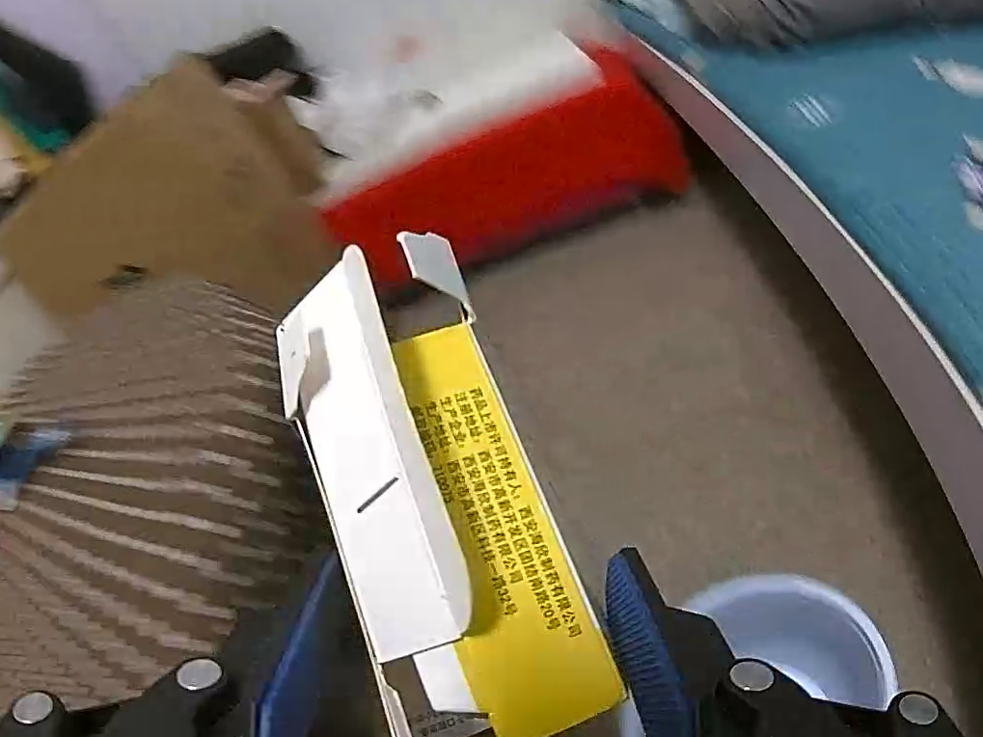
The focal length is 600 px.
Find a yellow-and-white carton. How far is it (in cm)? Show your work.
Location: (465, 513)
Opposite edges: (333, 531), (532, 466)
Apparent size = √((532 − 333)² + (531 − 466)²) = 209 px
Physical size ≈ 3.9 cm
Distance from the camera = focal length × physical size ÷ apparent size = 600 × 3.9 ÷ 209 = 11.2 cm
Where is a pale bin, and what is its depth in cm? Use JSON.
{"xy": [812, 629], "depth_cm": 51.3}
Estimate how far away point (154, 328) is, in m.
0.29
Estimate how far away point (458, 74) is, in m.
1.37
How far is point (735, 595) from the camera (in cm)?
50.6
